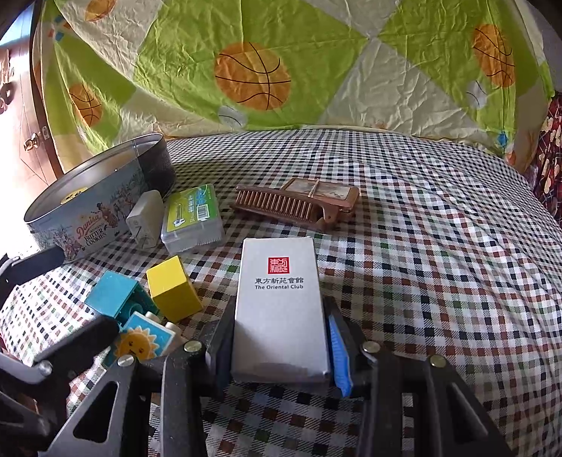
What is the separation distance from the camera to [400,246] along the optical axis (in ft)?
0.553

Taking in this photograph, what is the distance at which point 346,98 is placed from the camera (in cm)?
39.7

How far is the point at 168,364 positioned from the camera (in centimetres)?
6.1

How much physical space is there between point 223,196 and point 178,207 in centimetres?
6.8

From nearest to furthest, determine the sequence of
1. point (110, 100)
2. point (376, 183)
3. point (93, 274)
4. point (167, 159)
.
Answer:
point (93, 274), point (376, 183), point (167, 159), point (110, 100)

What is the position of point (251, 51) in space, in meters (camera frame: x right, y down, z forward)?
(-0.057, -0.348, 0.354)

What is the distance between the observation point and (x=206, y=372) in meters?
0.065

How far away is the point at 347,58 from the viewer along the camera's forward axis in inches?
13.33

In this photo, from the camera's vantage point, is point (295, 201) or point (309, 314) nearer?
point (309, 314)

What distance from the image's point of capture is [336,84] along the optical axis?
1.245ft

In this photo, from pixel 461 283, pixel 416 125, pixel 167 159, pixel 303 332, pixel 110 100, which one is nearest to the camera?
pixel 303 332

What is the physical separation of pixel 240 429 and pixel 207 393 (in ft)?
0.138

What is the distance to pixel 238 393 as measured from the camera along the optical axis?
3.69 inches

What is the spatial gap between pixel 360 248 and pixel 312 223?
0.142 feet

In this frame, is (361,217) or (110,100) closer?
(361,217)

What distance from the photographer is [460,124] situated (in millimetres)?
350

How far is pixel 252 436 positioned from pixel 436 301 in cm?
13.6

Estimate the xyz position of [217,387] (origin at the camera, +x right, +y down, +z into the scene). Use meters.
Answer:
(-0.022, 0.053, 0.062)

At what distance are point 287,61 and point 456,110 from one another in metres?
0.365

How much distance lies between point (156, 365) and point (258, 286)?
6.0 centimetres

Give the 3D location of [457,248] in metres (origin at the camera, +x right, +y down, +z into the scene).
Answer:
(0.156, 0.015, 0.159)

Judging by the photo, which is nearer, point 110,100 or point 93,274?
point 93,274

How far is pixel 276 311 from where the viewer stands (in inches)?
3.90
